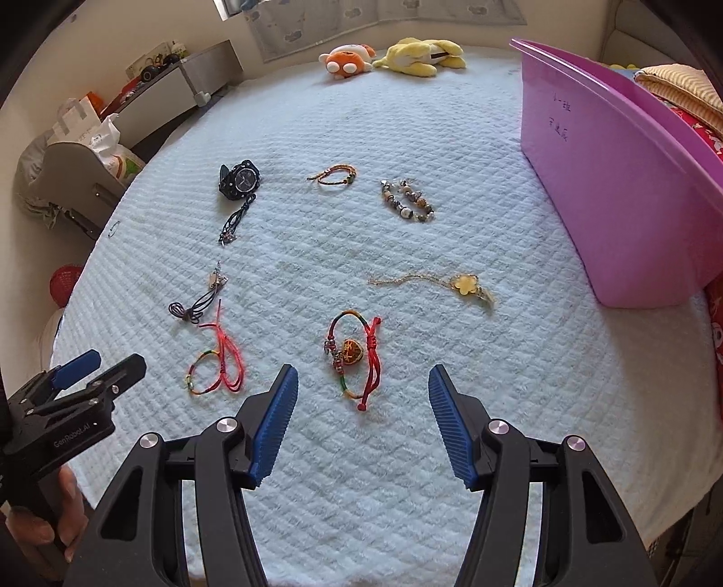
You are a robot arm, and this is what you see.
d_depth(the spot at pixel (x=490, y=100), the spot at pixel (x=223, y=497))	0.374 m.
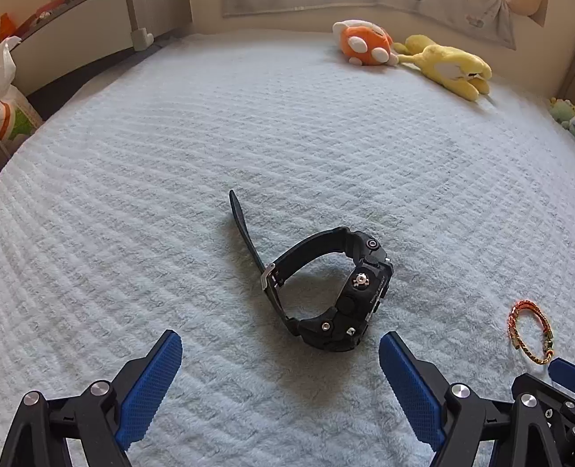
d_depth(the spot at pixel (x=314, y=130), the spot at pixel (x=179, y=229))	0.085 m.
